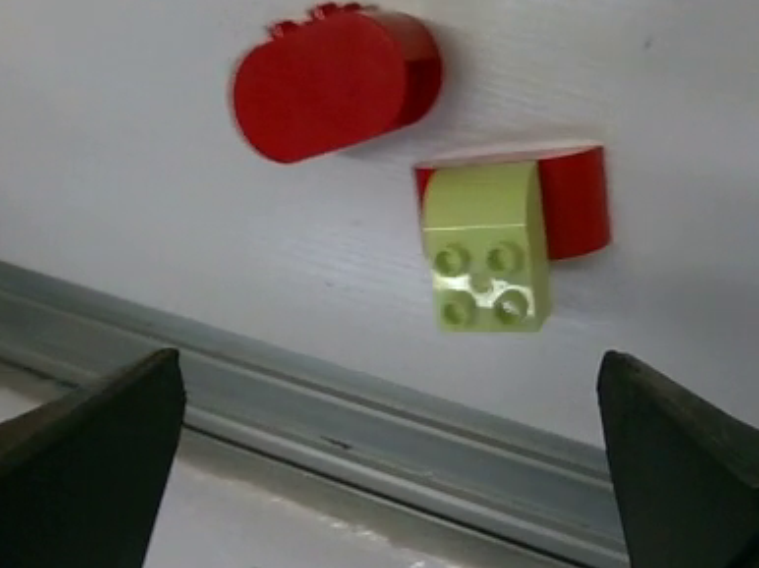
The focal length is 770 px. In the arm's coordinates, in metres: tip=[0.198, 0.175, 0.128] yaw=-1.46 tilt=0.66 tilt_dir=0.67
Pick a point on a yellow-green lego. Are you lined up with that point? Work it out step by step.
Yellow-green lego: at (482, 209)
Spot straight below the gripper: (506, 258)
Error right in the picture ≈ -0.010 m
Error up in the picture ≈ 0.012 m
Picture right, in the arm's axes = (cos(yaw), sin(yaw)) = (cos(-1.46), sin(-1.46)) = (0.111, -0.994)
Picture up, in the arm's axes = (-sin(yaw), cos(yaw)) = (0.994, 0.111)
Move = error right × picture right + error up × picture up = -0.010 × (0.111, -0.994) + 0.012 × (0.994, 0.111) = (0.011, 0.011) m
Goal = tip + move = (0.198, 0.175) + (0.011, 0.011) = (0.209, 0.186) m
Distance to move = √(0.011² + 0.011²) = 0.016 m
Lined up (within 0.02 m)? 0.016 < 0.02, so yes
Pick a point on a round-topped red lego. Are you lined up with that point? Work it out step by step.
Round-topped red lego: at (350, 75)
Spot straight below the gripper: (506, 258)
Error right in the picture ≈ -0.053 m
Error up in the picture ≈ 0.048 m
Picture right, in the arm's axes = (cos(yaw), sin(yaw)) = (cos(-1.46), sin(-1.46)) = (0.111, -0.994)
Picture up, in the arm's axes = (-sin(yaw), cos(yaw)) = (0.994, 0.111)
Move = error right × picture right + error up × picture up = -0.053 × (0.111, -0.994) + 0.048 × (0.994, 0.111) = (0.042, 0.058) m
Goal = tip + move = (0.198, 0.175) + (0.042, 0.058) = (0.240, 0.233) m
Distance to move = √(0.042² + 0.058²) = 0.072 m
Lined up (within 0.02 m)? 0.072 ≥ 0.02, so no
